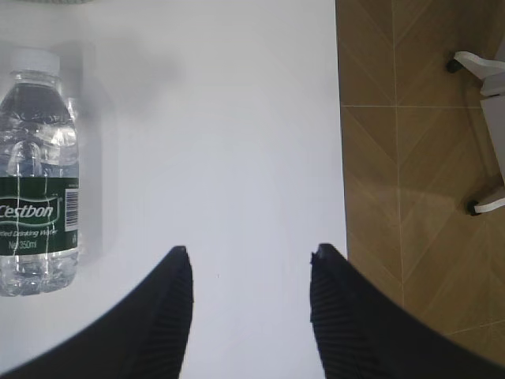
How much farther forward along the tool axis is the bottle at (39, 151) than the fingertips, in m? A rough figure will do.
0.16 metres

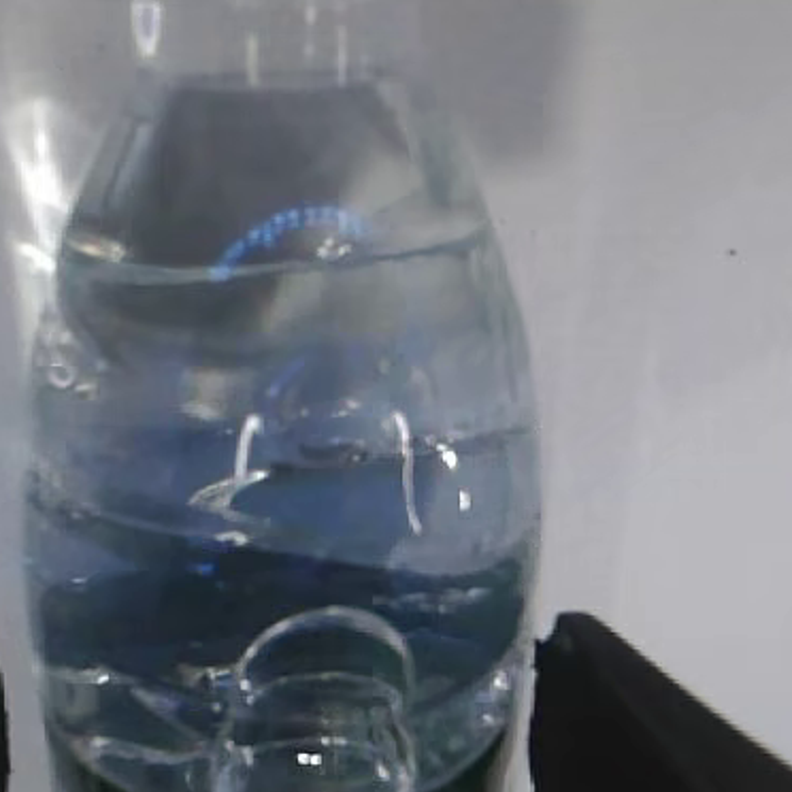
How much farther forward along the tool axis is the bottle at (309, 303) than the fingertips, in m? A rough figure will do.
0.04 metres

